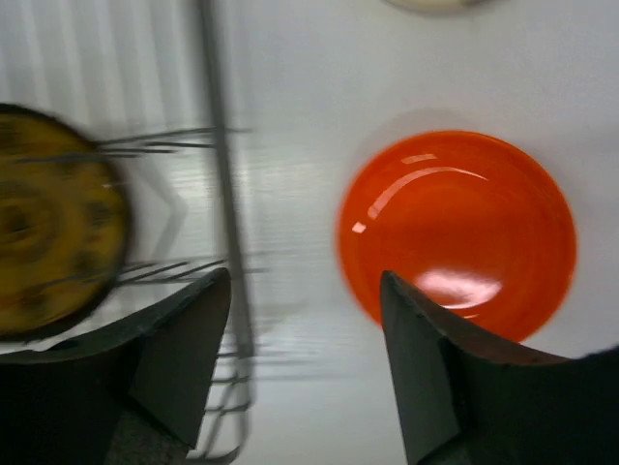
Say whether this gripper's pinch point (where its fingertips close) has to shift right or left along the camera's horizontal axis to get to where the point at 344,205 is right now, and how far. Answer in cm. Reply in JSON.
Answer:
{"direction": "right", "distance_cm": 2.5}

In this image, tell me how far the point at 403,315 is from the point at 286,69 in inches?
8.75

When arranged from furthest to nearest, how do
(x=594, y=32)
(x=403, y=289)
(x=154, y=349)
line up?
(x=594, y=32) > (x=403, y=289) > (x=154, y=349)

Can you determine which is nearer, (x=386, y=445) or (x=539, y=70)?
(x=539, y=70)

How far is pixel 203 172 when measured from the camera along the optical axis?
0.295m

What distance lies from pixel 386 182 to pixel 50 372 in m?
0.235

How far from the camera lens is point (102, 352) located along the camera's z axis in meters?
0.069

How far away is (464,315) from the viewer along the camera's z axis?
0.895 feet

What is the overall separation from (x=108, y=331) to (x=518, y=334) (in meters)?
0.262

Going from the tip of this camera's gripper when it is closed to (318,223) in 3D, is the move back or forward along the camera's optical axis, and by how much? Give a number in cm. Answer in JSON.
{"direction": "forward", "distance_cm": 13.9}

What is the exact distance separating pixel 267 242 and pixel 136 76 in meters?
0.164

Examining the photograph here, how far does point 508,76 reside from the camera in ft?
0.832

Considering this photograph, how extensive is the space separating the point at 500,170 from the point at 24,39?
0.376 m

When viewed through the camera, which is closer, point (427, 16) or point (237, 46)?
point (427, 16)

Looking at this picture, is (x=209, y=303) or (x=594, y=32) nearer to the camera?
(x=209, y=303)

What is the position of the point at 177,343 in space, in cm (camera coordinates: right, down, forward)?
(-3.6, 2.9, 9.7)

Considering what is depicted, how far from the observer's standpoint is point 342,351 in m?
0.300

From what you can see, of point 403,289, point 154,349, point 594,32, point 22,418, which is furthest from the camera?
point 594,32

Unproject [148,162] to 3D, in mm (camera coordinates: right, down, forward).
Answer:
(-135, -54, 300)

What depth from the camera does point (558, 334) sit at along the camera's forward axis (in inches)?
10.75

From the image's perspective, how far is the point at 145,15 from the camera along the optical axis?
284 millimetres

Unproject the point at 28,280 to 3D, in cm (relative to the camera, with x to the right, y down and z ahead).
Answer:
(-19.2, 3.4, 24.9)

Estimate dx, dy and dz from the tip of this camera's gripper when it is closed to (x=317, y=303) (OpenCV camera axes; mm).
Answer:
(5, 39, 148)

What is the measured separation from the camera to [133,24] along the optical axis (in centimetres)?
28.6

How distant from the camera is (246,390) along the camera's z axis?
319 mm

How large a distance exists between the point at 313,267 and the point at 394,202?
79mm

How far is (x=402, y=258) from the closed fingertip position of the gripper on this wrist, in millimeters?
143
